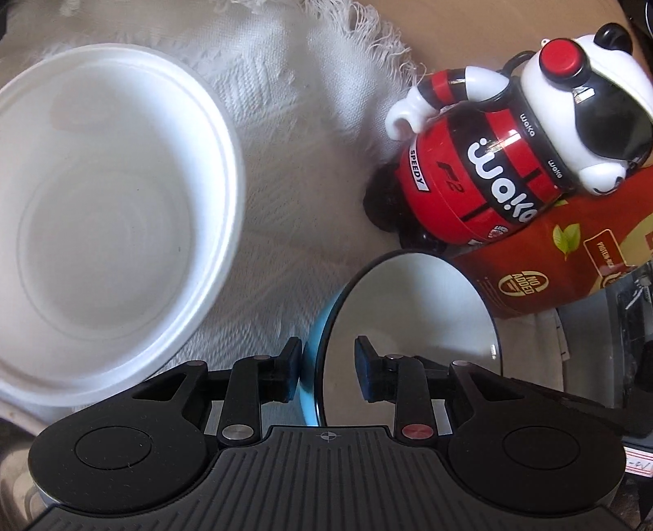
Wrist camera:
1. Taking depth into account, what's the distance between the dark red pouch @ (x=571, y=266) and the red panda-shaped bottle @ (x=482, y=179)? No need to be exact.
11 centimeters
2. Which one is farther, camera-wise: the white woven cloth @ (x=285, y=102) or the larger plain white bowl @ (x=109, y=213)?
The white woven cloth
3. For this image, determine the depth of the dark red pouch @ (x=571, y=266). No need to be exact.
18 centimeters
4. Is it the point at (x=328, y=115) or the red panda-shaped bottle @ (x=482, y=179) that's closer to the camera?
The red panda-shaped bottle @ (x=482, y=179)
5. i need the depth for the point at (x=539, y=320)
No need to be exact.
35 centimeters
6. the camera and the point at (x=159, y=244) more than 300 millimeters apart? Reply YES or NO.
NO
